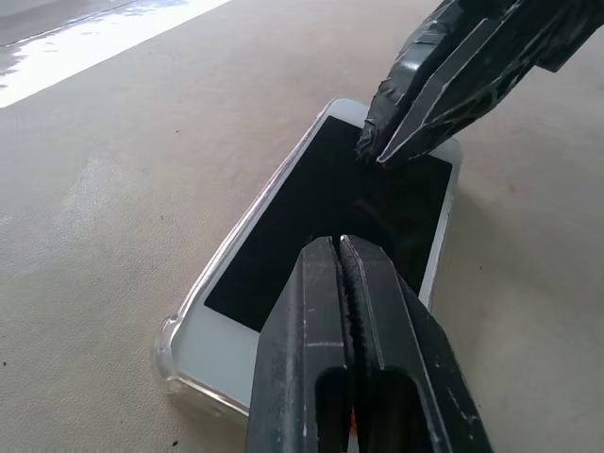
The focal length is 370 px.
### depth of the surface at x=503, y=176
Close to 6.8 inches.

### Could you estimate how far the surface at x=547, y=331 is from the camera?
Roughly 4.8 inches.

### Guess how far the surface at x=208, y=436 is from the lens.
3.5 inches or so.

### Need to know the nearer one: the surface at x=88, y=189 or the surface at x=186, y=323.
The surface at x=186, y=323 is in front.

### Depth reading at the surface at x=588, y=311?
Roughly 5.2 inches.

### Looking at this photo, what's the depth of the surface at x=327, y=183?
That's 5.0 inches.

